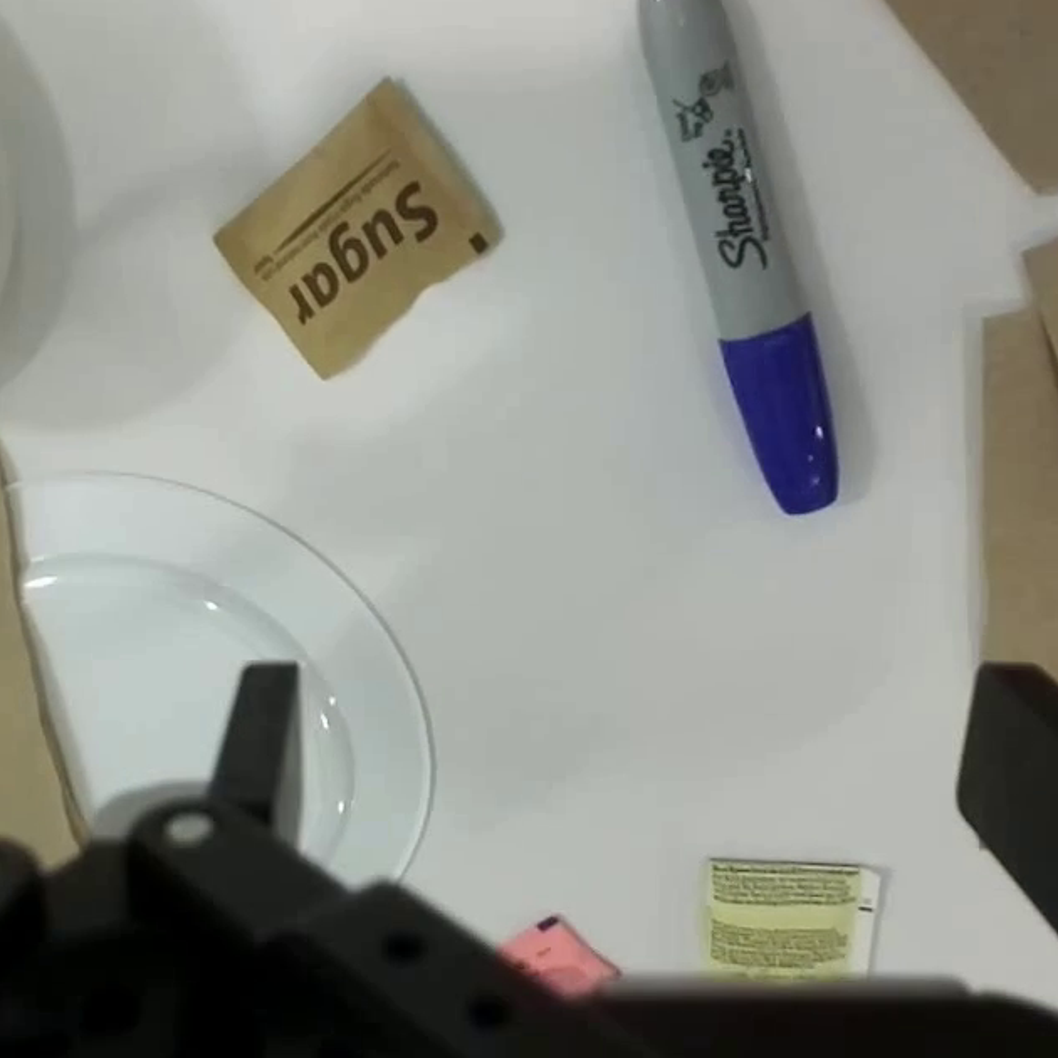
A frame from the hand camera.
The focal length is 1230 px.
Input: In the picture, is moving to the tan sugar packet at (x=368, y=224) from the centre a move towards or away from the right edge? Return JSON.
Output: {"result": "away from"}
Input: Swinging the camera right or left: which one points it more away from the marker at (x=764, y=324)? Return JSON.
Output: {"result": "left"}
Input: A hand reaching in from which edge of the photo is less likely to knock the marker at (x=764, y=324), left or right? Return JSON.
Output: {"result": "left"}
